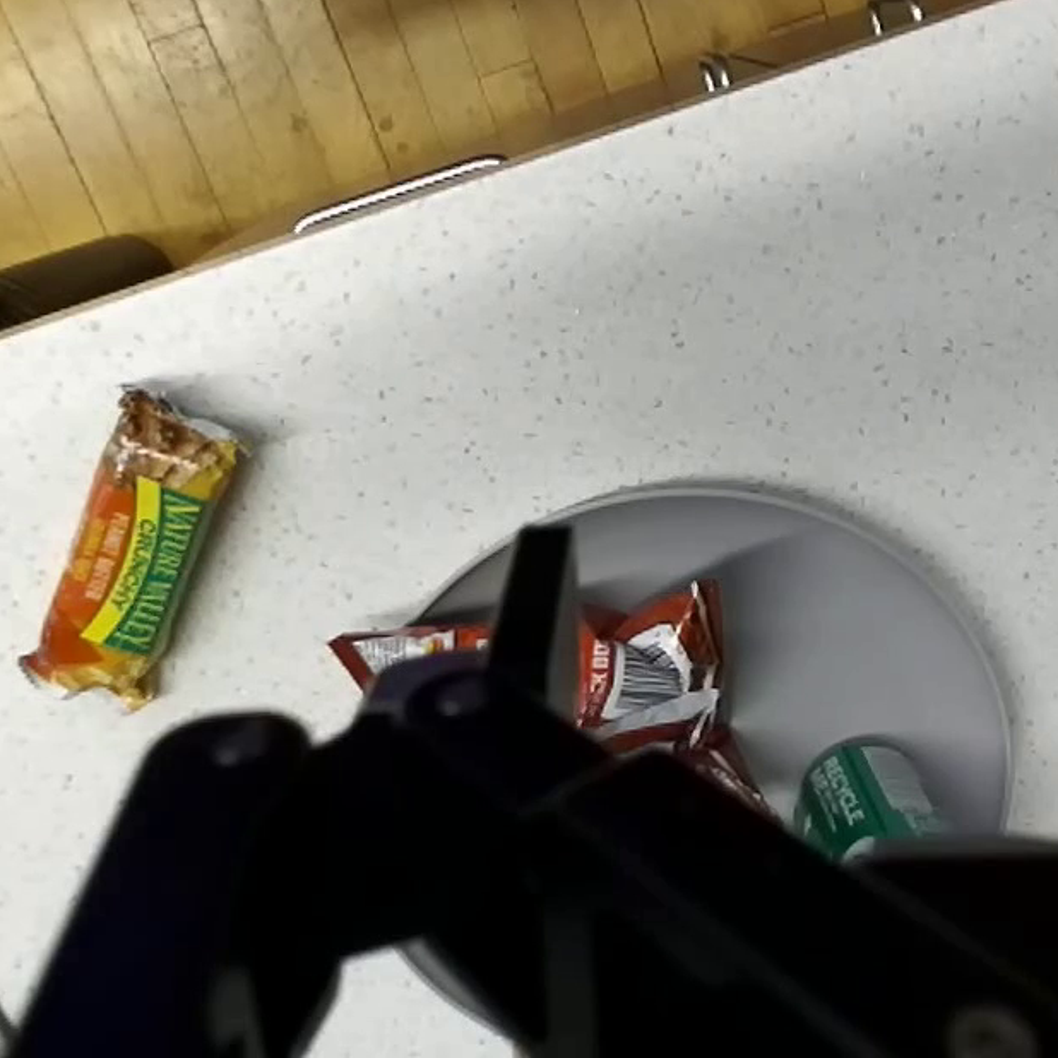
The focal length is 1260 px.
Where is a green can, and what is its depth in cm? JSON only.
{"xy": [860, 791], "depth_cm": 47.7}
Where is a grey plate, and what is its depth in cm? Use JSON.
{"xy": [841, 596], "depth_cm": 48.6}
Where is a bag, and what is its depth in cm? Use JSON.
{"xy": [642, 663], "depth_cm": 45.8}
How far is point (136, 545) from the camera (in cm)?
43.5
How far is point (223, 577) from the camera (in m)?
0.468
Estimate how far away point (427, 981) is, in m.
0.529
